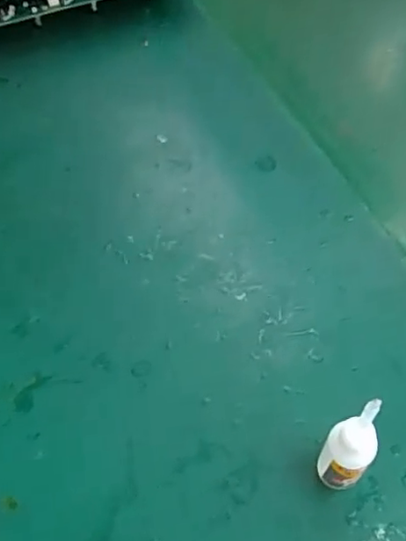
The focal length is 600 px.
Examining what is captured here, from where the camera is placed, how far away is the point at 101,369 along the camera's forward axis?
14.08 inches

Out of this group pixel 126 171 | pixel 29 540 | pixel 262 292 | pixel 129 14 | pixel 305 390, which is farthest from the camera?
pixel 129 14

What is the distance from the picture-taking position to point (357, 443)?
0.892ft

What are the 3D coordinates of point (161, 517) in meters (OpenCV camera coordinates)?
(-0.022, 0.131, 0.310)

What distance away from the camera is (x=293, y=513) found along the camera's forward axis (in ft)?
1.01

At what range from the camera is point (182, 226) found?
0.41 metres

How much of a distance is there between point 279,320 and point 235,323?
0.091 feet

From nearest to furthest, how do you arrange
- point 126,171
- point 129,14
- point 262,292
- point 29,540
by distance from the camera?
1. point 29,540
2. point 262,292
3. point 126,171
4. point 129,14

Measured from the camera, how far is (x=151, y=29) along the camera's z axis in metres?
0.53

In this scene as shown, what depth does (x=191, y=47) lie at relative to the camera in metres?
0.53

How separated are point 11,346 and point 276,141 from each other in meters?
0.24

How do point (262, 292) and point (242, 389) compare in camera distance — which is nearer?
point (242, 389)

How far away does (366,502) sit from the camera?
311mm

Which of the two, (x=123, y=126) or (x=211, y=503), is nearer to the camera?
(x=211, y=503)

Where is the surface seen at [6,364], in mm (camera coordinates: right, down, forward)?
(-116, 57, 364)

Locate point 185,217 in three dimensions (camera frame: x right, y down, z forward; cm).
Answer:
(-1.1, -3.6, 41.8)

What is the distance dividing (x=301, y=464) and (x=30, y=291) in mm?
204

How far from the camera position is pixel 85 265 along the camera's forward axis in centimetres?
40.5

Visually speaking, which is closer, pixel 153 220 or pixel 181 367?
pixel 181 367

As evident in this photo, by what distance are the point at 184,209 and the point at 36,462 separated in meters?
0.19

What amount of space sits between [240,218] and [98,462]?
18.7cm

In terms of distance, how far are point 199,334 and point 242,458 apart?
8.2cm

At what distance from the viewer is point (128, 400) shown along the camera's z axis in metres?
0.35
